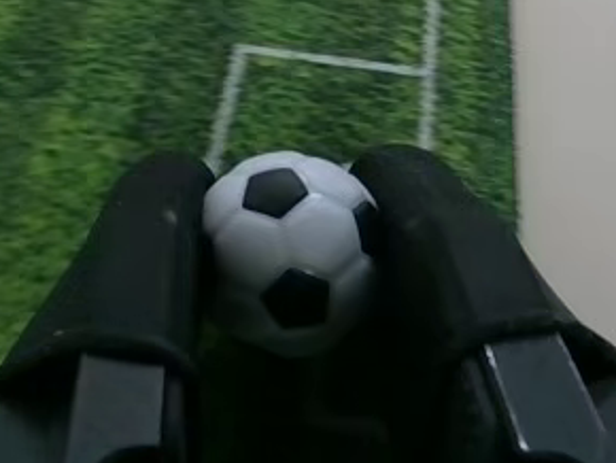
closer one? the spot at (546, 13) / the spot at (126, 198)
(A) the spot at (126, 198) (B) the spot at (546, 13)
-> (A)
What's the distance between the spot at (411, 136) and the spot at (326, 37)?
(A) 4.6 cm (B) 1.2 cm (C) 2.3 cm (D) 0.6 cm
-> (C)
the depth at the spot at (164, 107)?
(A) 8.2 cm (B) 27.2 cm (C) 18.2 cm (D) 12.2 cm
-> (D)
For the log: distance between the spot at (190, 132) and the spot at (546, 13)?
(A) 4.2 cm (B) 6.2 cm
-> (B)
I'm wondering how far the spot at (453, 158) is from the spot at (126, 198).
(A) 8.1 cm (B) 5.4 cm
-> (B)
Quick sanity check: the spot at (411, 136) more than 6 cm out from the camera?
(A) No (B) Yes
-> (B)
